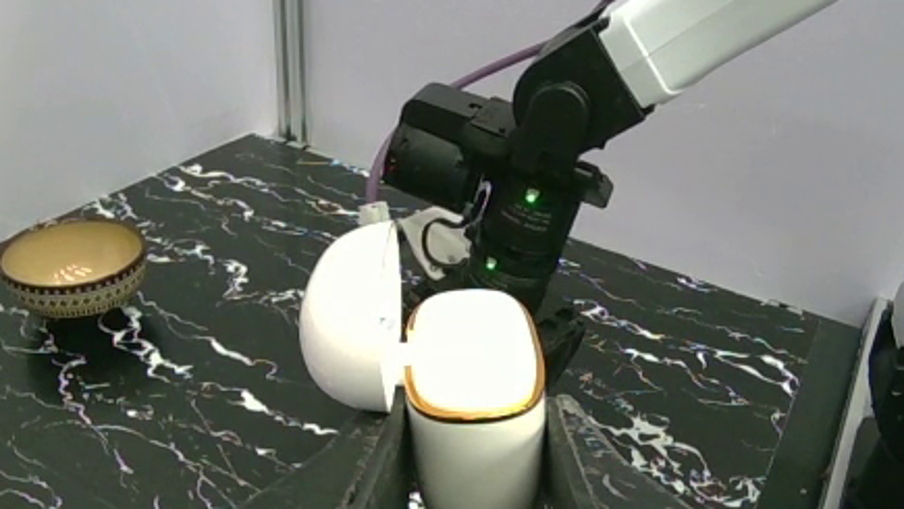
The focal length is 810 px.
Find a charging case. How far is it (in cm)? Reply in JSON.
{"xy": [466, 362], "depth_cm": 12.8}
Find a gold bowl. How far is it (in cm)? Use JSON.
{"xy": [69, 269], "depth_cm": 66.5}
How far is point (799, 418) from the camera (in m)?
0.65
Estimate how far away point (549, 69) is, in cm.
43.5
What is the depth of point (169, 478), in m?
0.54
